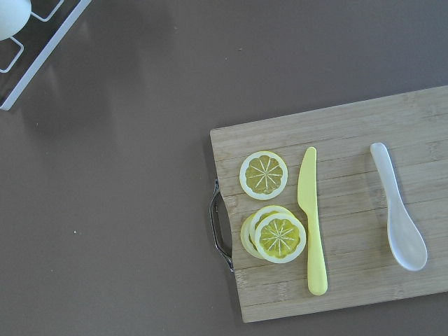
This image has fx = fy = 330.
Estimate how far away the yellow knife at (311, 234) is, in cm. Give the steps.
True size ≈ 16.5 cm
Endpoints: (305, 154), (317, 294)
Size in pixels = √((317 - 305)² + (294 - 154)²) = 141 px
Distance from the camera = focal length × true size / size in pixels = 330 × 16.5 / 141 = 38.6 cm
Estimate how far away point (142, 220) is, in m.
0.417
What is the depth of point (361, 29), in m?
0.412
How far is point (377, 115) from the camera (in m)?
0.392
